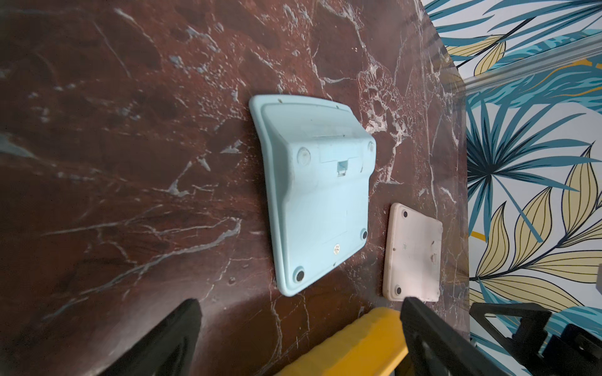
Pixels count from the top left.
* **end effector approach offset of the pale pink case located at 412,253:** 0.16 metres
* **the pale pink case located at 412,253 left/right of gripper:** right
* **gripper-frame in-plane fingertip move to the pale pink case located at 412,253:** right by 0.16 metres; down by 0.12 metres
